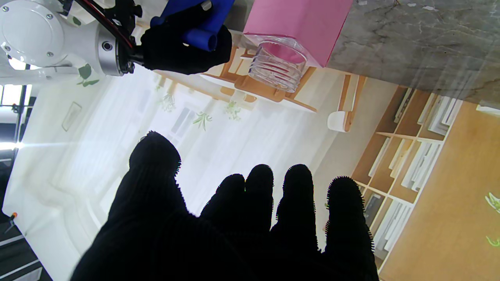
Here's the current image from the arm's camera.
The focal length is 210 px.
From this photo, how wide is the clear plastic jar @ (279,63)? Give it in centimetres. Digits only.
4.3
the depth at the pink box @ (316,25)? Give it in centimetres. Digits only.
15.8
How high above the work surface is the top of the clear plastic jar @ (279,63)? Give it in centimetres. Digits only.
13.2
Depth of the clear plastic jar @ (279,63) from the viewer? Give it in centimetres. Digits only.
17.5
